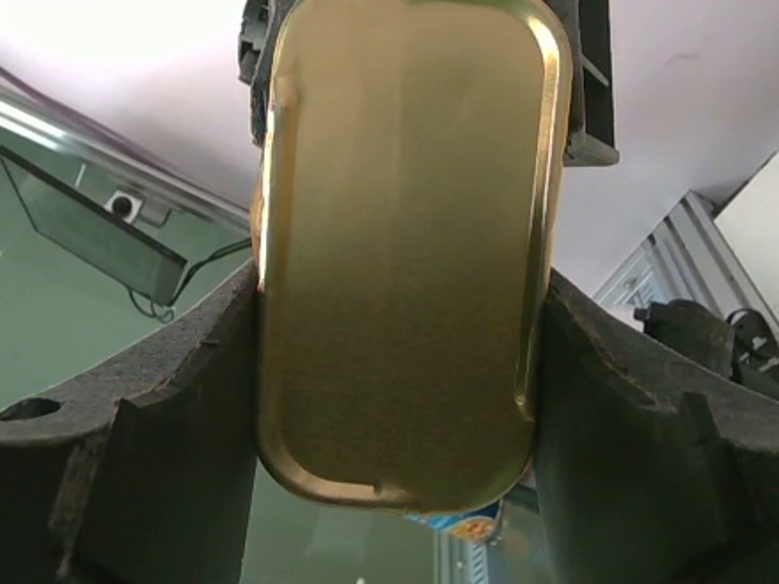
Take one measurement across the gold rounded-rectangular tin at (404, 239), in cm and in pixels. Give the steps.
True size ≈ 5.1 cm
Opposite edges: (257, 224), (549, 255)
Size in the image = √((549 - 257)² + (255 - 224)²) = 294 px
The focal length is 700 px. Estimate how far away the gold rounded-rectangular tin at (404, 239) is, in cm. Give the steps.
Depth = focal length · true size / size in the image = 700 · 5.1 / 294 = 12.1 cm
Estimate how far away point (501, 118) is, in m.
0.117
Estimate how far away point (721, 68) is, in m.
0.748
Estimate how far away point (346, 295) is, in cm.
12.0
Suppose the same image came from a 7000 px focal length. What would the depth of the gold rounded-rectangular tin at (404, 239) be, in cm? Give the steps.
Depth = focal length · true size / size in the image = 7000 · 5.1 / 294 = 121.4 cm
